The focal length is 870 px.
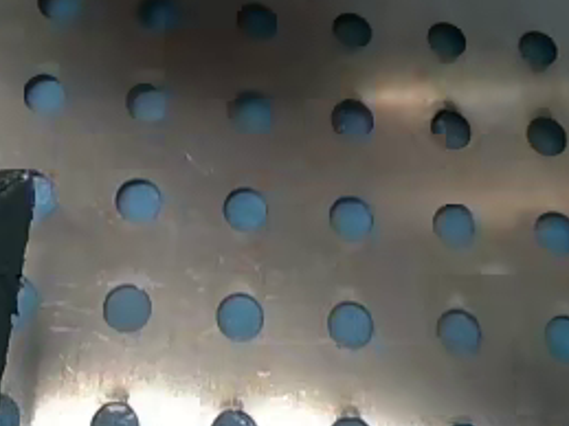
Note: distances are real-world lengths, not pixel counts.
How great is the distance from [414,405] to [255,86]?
0.051 meters

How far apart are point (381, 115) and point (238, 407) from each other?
0.048 meters

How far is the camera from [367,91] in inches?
5.34

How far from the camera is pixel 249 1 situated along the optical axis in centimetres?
13.8

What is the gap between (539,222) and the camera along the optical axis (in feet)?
0.437

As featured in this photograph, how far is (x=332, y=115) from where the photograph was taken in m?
0.133

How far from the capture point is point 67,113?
12.7 centimetres

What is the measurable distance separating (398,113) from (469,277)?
27 mm

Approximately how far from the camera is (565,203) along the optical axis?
13.5 cm

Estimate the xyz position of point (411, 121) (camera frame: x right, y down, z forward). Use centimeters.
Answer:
(1.9, -1.4, 13.5)

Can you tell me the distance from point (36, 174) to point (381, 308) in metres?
0.052

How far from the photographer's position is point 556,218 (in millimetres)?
134

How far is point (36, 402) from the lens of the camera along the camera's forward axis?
0.114 m

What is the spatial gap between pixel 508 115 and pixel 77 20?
69 mm

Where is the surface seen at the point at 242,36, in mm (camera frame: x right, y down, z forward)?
(-7, -28, 135)

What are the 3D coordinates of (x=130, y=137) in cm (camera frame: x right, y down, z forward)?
(-2.3, -1.1, 12.7)

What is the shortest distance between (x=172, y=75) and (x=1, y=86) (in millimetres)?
26

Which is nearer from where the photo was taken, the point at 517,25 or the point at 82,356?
the point at 82,356

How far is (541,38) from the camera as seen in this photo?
146mm
